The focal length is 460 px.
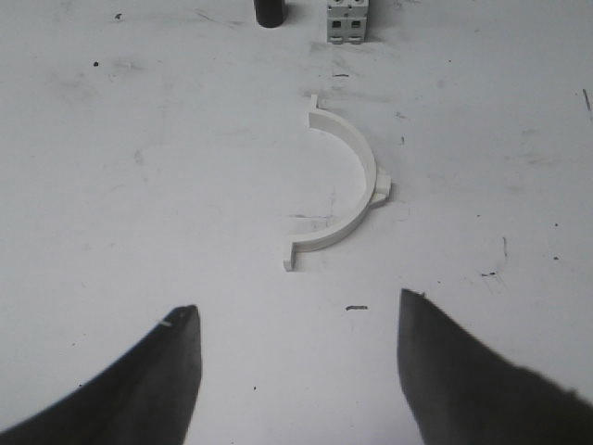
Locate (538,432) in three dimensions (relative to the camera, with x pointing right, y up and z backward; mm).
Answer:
(33, -29, -61)

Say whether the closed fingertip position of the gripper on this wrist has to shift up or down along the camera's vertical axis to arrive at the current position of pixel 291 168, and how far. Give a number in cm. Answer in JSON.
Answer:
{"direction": "up", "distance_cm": 6.8}

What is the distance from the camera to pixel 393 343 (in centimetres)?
31.3

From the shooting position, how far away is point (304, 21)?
452mm

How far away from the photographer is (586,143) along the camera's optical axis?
375 mm

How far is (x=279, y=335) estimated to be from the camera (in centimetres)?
31.9

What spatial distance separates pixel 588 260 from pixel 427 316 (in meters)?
0.29

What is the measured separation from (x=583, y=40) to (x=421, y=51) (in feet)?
0.49

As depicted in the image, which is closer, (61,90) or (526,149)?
(526,149)

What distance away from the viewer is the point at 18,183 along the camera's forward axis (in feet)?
1.26

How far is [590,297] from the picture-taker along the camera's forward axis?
1.049 ft

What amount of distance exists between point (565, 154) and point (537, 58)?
103mm

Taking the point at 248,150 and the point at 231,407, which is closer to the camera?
the point at 231,407

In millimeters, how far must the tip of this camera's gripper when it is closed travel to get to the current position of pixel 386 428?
211

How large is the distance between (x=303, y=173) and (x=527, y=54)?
23.7cm

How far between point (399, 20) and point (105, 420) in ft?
1.49

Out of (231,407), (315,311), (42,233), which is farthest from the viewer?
(42,233)

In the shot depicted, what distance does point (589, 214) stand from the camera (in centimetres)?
34.7

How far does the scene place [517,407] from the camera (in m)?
0.07

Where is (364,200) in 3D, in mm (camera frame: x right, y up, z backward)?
(54, 8, -347)

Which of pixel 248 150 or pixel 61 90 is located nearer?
pixel 248 150

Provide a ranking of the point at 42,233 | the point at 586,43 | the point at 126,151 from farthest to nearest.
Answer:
the point at 586,43, the point at 126,151, the point at 42,233

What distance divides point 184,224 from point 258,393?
5.47 inches

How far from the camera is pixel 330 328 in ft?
1.05

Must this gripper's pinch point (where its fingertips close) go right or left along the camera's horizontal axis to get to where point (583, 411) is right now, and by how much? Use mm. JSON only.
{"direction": "right", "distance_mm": 39}

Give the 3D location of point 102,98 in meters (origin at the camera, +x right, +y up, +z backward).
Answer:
(-0.175, 0.103, -0.421)

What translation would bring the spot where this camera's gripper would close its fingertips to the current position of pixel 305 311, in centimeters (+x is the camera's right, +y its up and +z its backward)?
(0.5, -3.9, -21.0)
